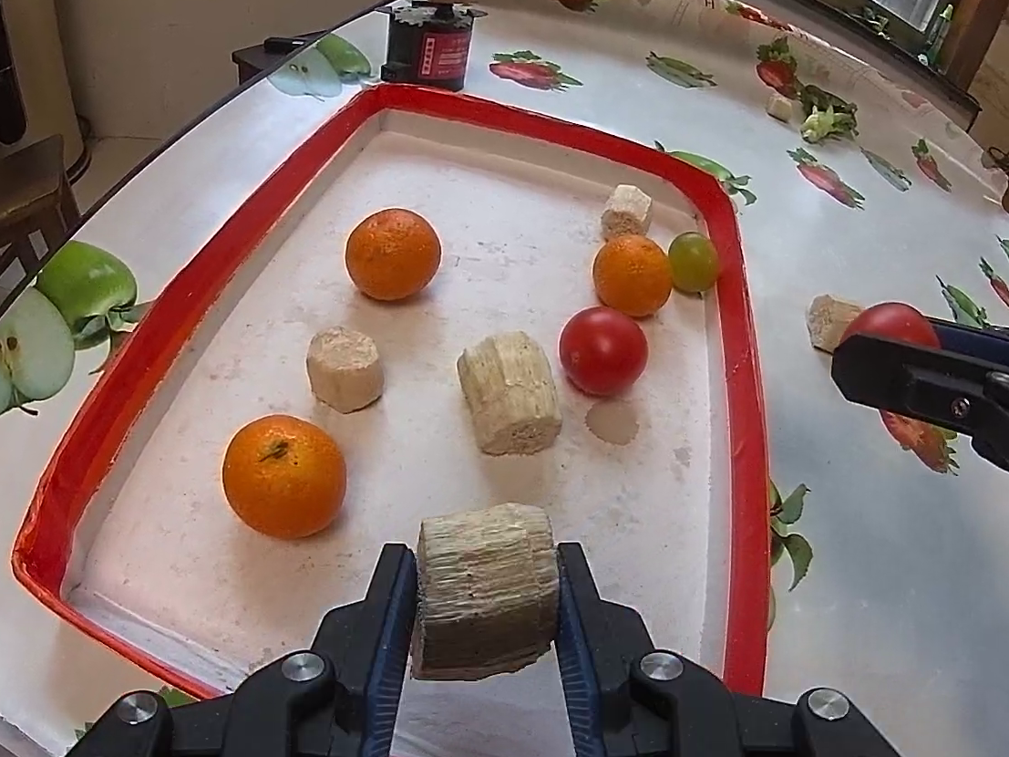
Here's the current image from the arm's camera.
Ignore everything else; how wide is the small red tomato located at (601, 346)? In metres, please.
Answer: About 0.031 m.
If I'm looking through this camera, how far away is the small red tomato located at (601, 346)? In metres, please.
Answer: About 0.187 m.
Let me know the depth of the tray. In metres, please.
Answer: About 0.144 m.
